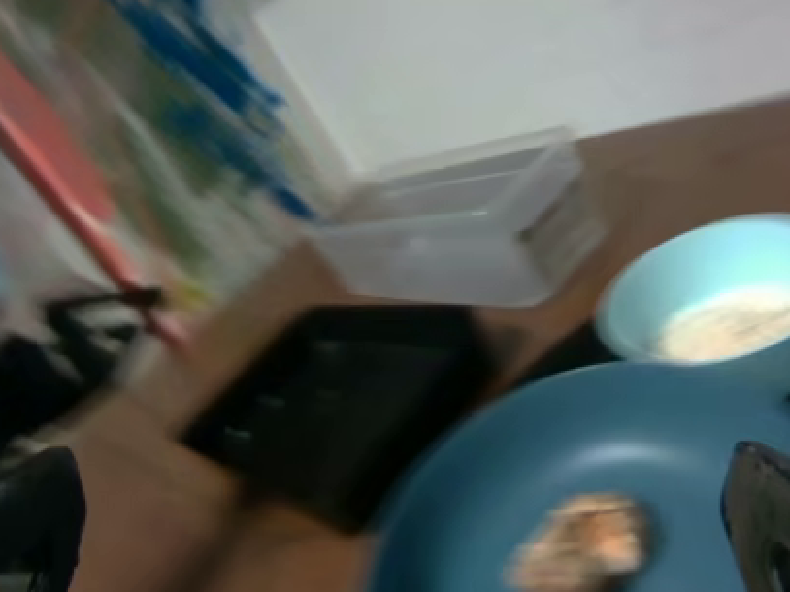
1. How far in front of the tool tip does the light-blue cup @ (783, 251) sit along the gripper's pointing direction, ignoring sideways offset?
Still 0.245 metres.
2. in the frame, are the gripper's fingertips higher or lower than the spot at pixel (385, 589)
In the frame, the gripper's fingertips appear higher than the spot at pixel (385, 589).
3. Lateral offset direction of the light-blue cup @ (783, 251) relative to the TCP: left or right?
Right!
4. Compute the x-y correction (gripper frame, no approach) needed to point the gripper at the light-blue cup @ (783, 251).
The gripper should go 0.206 metres right and 0.063 metres down.
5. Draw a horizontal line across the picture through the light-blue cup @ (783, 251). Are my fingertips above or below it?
The fingertips appear below the light-blue cup @ (783, 251) in the picture.
